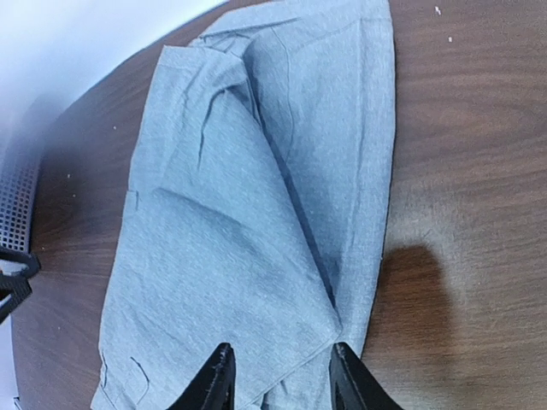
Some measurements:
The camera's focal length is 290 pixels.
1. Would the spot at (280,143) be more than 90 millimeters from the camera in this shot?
Yes
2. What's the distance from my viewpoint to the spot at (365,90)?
It's roughly 177 millimeters from the lens.
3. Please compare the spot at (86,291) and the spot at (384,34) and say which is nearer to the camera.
The spot at (384,34) is in front.
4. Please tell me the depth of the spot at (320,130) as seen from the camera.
About 188 millimeters from the camera.
